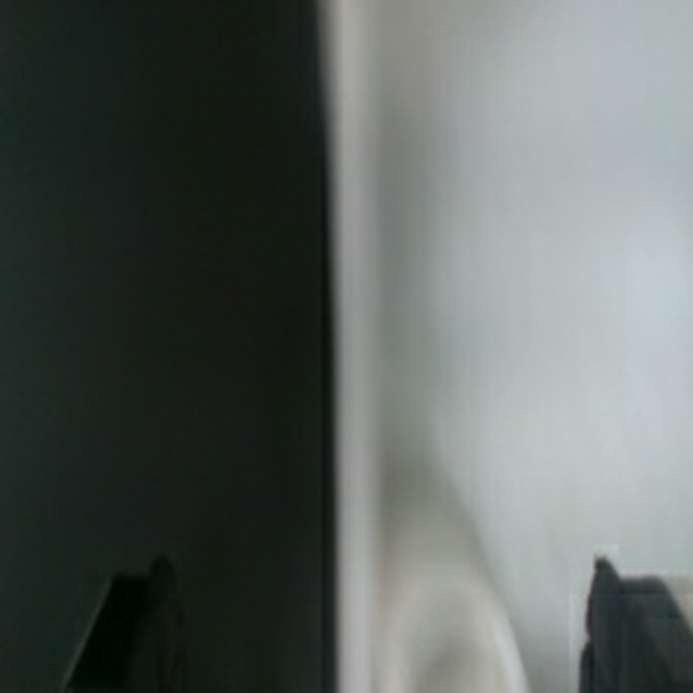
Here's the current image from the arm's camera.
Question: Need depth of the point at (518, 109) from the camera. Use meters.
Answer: 0.129 m

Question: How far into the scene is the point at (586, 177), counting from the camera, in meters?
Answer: 0.132 m

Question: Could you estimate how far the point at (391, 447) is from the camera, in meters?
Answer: 0.139 m

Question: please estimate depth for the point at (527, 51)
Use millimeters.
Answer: 127 mm

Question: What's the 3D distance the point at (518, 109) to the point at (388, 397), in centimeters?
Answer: 5.5 cm

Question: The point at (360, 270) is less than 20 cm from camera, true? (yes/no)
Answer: Yes

